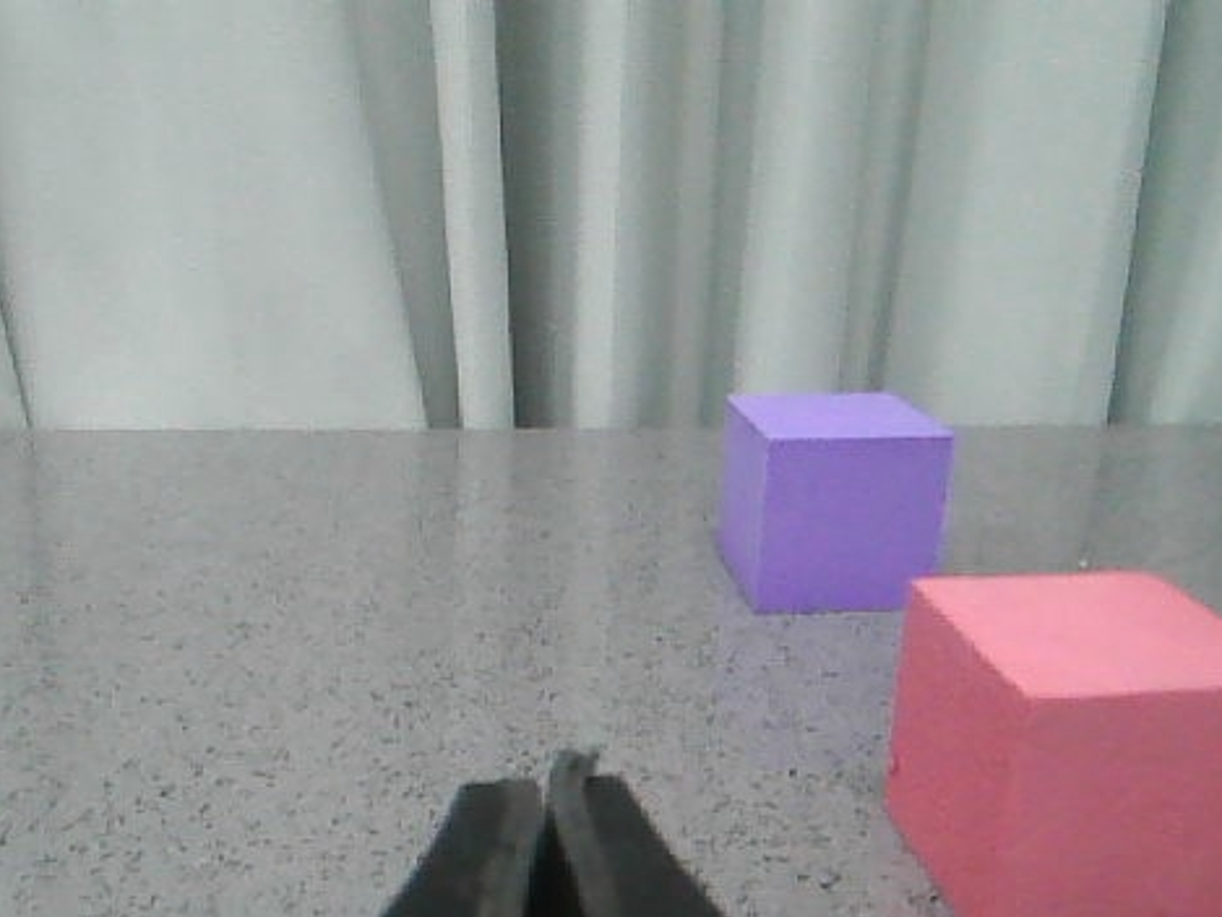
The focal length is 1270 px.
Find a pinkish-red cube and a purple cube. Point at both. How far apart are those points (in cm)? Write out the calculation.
Pinkish-red cube: at (1095, 748), depth ~ 24.3 cm
Purple cube: at (835, 480), depth ~ 41.1 cm
Gap across the image ~ 6.3 cm
Depth gap = 41.1 - 24.3 = 16.8 cm
Straight-line distance = sqrt(gap across the image**2 + depth gap**2) = sqrt(6.3**2 + 16.8**2) = 17.9 cm
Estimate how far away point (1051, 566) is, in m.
0.468
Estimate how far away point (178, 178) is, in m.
0.604
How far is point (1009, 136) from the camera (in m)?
0.622
